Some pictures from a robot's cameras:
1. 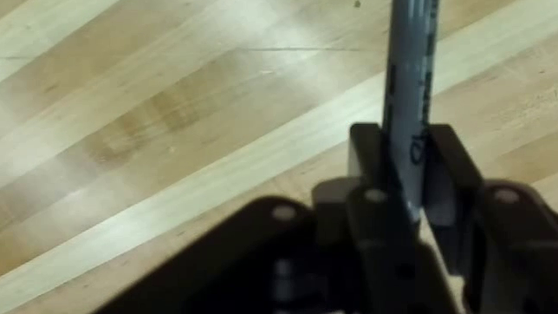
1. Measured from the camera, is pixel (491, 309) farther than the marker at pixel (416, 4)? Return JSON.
{"answer": false}
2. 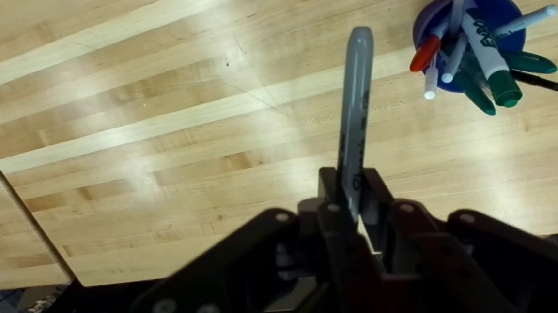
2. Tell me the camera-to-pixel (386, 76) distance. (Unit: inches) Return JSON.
{"answer_in": 16}
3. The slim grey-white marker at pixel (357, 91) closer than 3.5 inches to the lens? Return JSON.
{"answer": false}
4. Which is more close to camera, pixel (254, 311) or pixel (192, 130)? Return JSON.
{"answer": "pixel (254, 311)"}
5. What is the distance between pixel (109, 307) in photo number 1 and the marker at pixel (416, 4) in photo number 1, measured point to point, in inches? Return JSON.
{"answer_in": 4}
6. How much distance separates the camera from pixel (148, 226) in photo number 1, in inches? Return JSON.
{"answer_in": 15}
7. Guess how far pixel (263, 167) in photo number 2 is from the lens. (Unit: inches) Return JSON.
{"answer_in": 19}
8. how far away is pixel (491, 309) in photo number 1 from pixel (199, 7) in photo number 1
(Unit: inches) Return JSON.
{"answer_in": 9}
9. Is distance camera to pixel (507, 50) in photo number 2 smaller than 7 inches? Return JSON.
{"answer": false}
